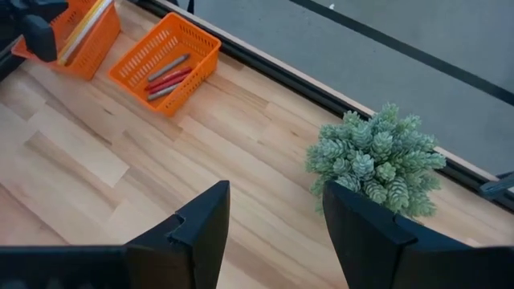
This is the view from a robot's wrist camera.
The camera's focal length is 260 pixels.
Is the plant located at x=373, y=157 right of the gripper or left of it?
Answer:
Right.
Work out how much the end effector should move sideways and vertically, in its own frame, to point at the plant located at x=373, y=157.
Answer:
Go 4.4in right and 2.0in down.
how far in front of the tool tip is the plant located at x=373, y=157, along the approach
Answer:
The plant located at x=373, y=157 is 5.9in ahead.
